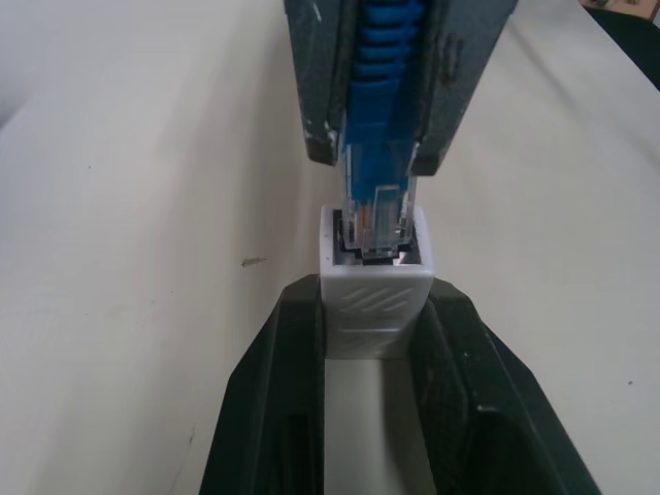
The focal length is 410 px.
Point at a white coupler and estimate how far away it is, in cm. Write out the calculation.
Position in the image: (376, 299)
Endpoints: (320, 283), (432, 282)
Span in pixels = sqrt((432 - 320)^2 + (283 - 282)^2) = 112 px
Actual span ≈ 2.0 cm
Depth = focal length * actual span / span in pixels = 410 * 2.0 / 112 = 7.3 cm
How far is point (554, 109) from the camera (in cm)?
17.3
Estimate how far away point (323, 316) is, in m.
0.079
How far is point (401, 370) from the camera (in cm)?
9.2
